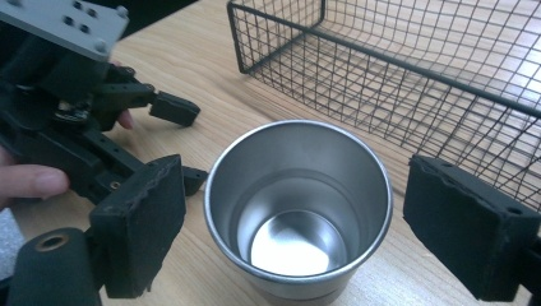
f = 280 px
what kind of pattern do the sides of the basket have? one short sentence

they have a grid of thin dark wires.

In this picture, how far from the camera is the steel cup at (300, 208) (inches)?

7.2 inches.

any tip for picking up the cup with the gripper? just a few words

grip both sides, keep it upright

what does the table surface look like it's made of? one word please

wood

Looking at this photo, would you say the point at (526, 184) is nearer to the camera than the point at (391, 50)?

yes

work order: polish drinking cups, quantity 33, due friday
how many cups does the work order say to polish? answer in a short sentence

it says to polish 33 cups.

